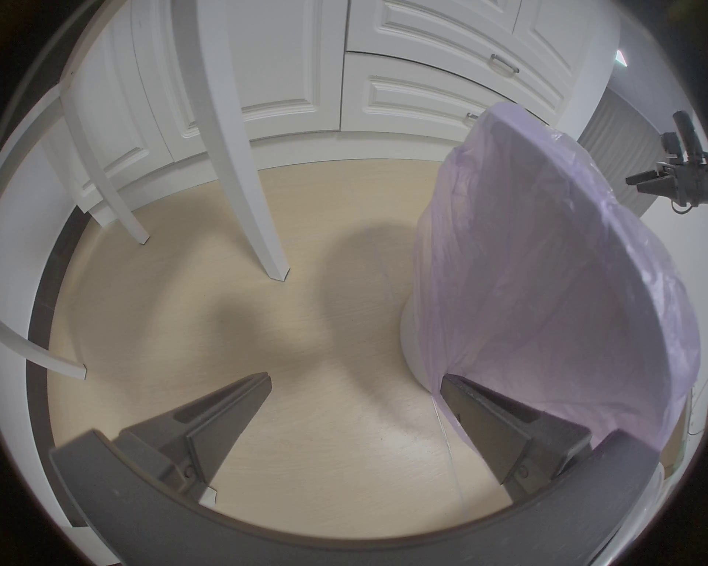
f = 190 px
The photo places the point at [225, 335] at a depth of 22.5 centimeters.
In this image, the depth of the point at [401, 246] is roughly 32.3 centimeters.
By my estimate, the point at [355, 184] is 40.3 centimeters from the camera.
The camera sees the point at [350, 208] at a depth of 35.9 centimeters.
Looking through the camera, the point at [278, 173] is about 40.7 centimeters away.
